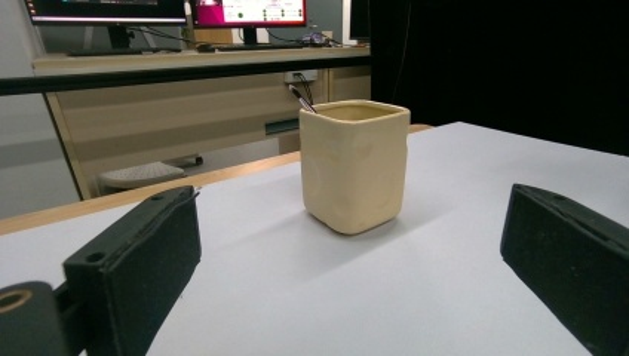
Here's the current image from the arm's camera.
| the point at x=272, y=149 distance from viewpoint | 91.8 inches |
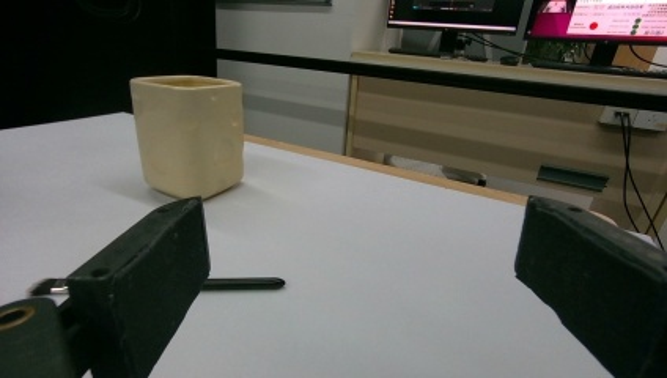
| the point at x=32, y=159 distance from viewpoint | 15.8 inches |
